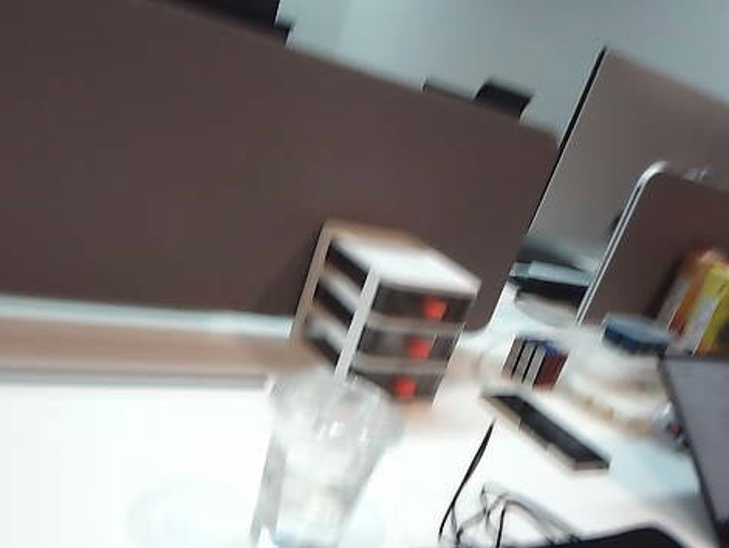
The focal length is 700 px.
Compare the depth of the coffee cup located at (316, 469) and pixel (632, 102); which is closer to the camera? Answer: coffee cup located at (316, 469)
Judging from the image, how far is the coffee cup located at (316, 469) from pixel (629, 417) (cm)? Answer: 62.6
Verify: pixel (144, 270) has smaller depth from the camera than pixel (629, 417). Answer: yes
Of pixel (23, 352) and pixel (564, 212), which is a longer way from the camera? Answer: pixel (564, 212)
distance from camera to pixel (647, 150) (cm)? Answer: 145.3
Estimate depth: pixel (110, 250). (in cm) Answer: 74.0
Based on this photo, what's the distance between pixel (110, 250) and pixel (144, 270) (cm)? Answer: 4.4
